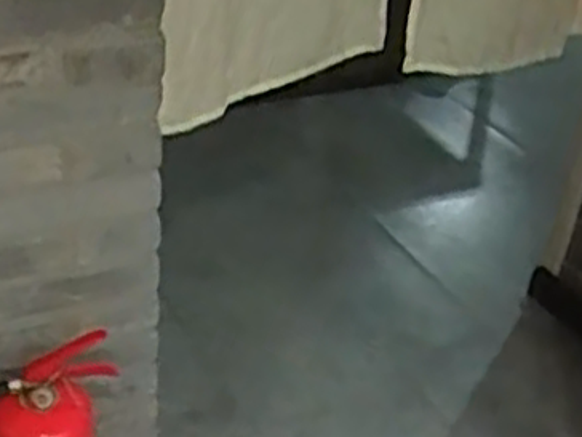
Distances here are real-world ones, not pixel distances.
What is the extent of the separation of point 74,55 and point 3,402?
431 millimetres

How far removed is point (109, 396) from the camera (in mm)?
1416

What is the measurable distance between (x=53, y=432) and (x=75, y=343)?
0.113 metres

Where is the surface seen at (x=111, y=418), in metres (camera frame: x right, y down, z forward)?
(-0.264, 0.293, 1.442)

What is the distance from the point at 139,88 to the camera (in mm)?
1145

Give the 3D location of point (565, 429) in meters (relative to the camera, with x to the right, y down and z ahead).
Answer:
(0.521, 0.401, 1.879)

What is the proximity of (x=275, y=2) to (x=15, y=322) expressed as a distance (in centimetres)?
53.0

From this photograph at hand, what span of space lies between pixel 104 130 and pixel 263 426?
0.792 meters

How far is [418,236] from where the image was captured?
97.02 inches

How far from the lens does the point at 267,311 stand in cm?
207.5

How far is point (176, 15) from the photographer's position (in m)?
1.300

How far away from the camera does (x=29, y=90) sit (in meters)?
1.102

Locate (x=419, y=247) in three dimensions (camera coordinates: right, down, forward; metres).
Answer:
(0.311, 0.071, 2.423)

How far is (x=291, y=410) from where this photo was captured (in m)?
1.838

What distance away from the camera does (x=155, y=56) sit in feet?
3.746

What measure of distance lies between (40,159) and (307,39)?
457 mm

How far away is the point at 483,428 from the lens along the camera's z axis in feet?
6.103

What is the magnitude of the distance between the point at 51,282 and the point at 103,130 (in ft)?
0.716
